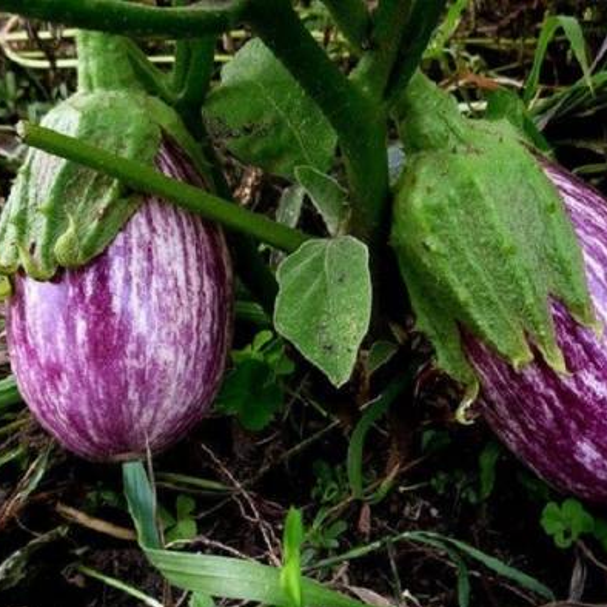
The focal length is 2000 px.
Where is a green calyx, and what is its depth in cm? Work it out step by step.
Location: (481, 236)
Edges: (422, 76), (524, 362)
Size in the image = √((524 − 422)² + (362 − 76)²) = 304 px
True size ≈ 9.5 cm
Depth = focal length × true size / size in the image = 2000 × 9.5 / 304 = 62.5 cm
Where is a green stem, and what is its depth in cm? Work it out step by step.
Location: (164, 188)
Edges: (19, 127), (299, 244)
Size in the image = √((299 − 19)² + (244 − 127)²) = 303 px
True size ≈ 9.6 cm
Depth = focal length × true size / size in the image = 2000 × 9.6 / 303 = 63.4 cm
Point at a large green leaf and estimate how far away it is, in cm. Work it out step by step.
Location: (325, 302)
Edges: (325, 239), (332, 382)
Size in the image = √((332 − 325)² + (382 − 239)²) = 143 px
True size ≈ 4.5 cm
Depth = focal length × true size / size in the image = 2000 × 4.5 / 143 = 62.9 cm
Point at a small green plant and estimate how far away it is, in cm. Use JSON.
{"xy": [604, 529], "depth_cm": 66.4}
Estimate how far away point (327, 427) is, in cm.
75.3
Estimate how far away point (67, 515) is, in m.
0.742
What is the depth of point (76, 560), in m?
0.728
